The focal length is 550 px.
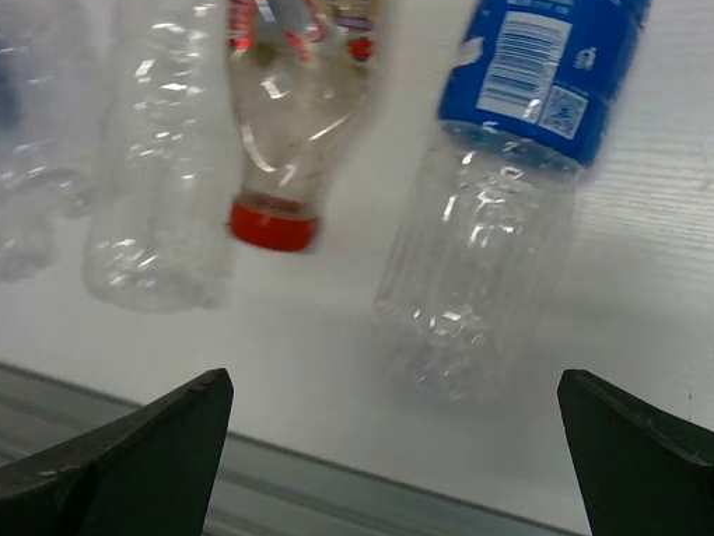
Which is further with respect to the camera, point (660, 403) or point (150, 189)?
point (150, 189)

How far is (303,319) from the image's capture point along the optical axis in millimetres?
292

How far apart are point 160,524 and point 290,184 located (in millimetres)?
176

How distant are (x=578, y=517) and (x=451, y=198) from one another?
0.155 metres

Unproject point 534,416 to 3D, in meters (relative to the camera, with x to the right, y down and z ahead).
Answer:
(0.080, 0.067, 0.240)

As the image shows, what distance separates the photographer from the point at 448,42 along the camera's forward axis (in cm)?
25.2

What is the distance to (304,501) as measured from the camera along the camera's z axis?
299 mm

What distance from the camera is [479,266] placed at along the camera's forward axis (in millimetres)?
249

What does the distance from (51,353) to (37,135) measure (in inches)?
5.67

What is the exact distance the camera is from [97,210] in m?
0.356

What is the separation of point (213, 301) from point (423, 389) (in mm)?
132

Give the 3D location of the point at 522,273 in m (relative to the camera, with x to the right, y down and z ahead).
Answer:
(0.074, 0.002, 0.240)

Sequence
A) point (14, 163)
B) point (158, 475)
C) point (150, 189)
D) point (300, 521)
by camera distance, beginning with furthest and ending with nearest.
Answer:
point (14, 163) → point (150, 189) → point (300, 521) → point (158, 475)

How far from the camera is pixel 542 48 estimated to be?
0.181 metres

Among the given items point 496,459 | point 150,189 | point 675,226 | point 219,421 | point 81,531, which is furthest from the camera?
point 150,189

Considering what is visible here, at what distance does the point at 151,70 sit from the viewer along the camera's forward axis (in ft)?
1.087

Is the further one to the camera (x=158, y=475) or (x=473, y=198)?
(x=473, y=198)

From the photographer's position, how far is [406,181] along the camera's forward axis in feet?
0.864

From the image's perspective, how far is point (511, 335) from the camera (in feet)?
0.798

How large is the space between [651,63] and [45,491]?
240 millimetres

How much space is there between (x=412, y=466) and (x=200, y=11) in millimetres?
268

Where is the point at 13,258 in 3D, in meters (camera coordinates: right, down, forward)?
(-0.235, -0.006, 0.394)
